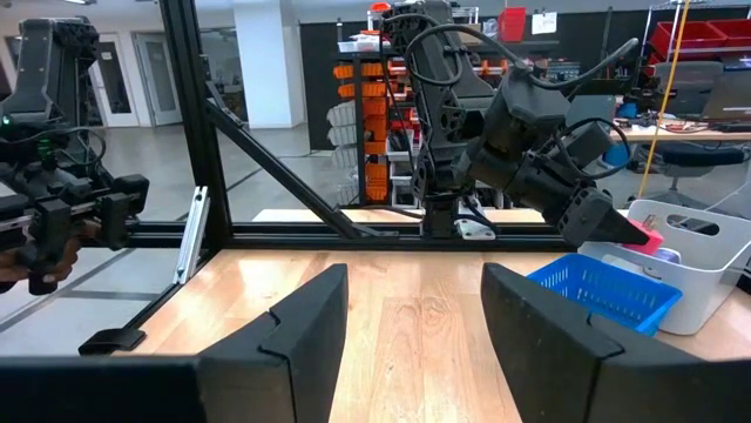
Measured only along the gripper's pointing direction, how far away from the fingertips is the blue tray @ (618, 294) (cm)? approximately 25.2 centimeters
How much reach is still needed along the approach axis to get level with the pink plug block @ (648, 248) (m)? approximately 0.275 meters
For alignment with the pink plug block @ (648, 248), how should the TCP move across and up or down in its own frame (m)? 0.285 meters to the right, 0.126 meters down
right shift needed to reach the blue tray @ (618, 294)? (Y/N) Y
